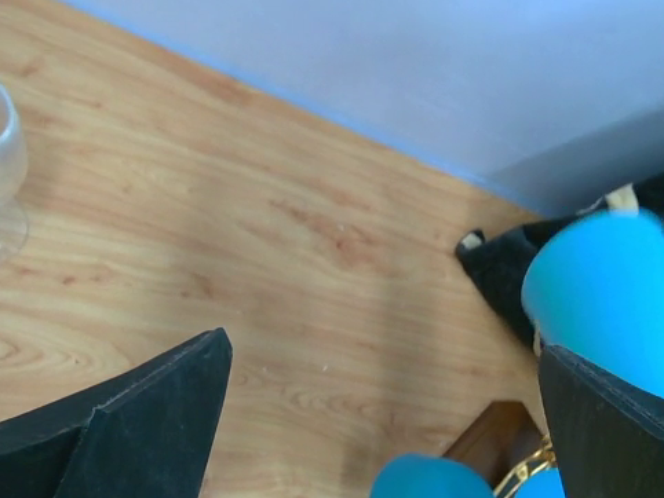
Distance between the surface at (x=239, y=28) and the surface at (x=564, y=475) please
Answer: ~53.8 cm
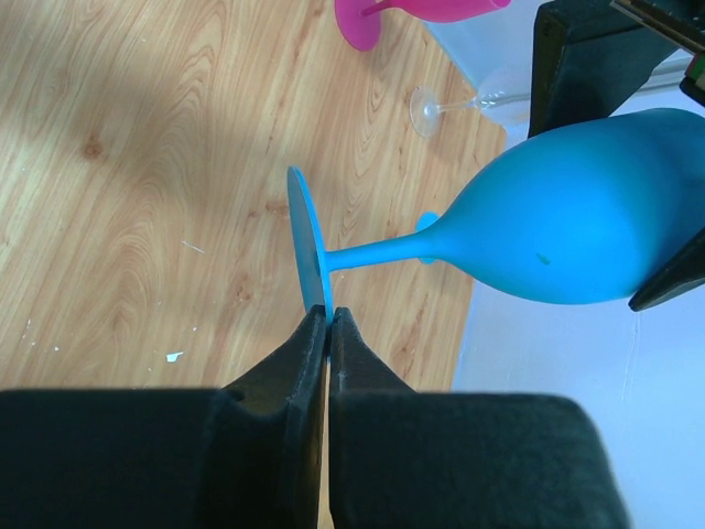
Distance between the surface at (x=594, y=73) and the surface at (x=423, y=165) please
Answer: ~41.3 cm
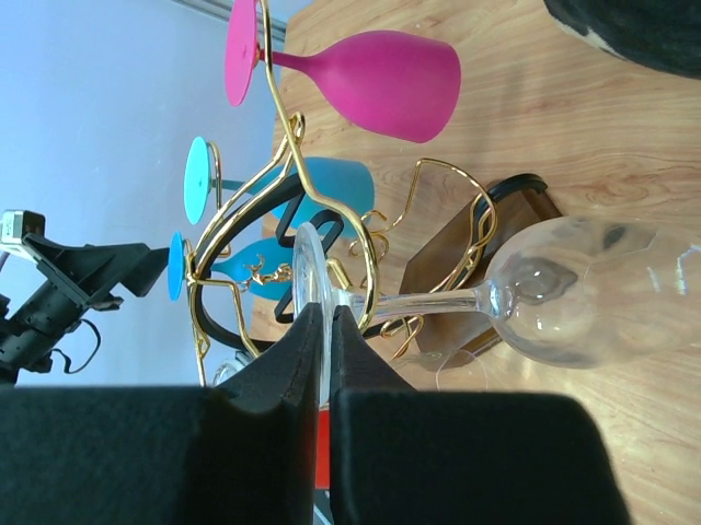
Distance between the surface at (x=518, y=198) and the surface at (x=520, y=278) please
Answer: ~25.0 cm
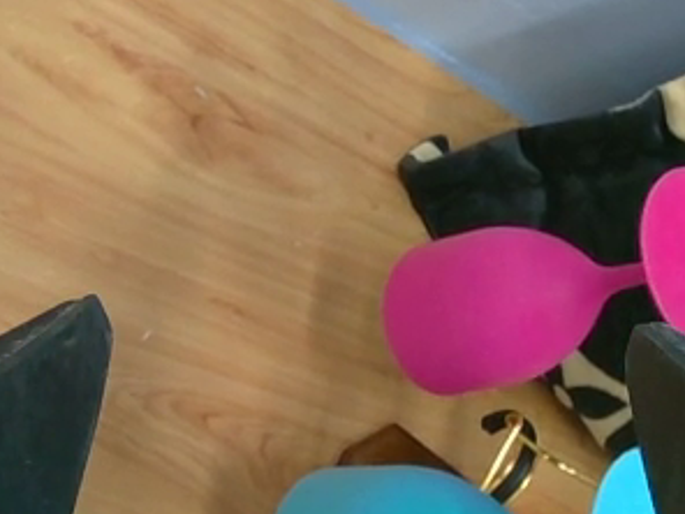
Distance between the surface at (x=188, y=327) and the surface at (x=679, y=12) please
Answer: ~42.8 cm
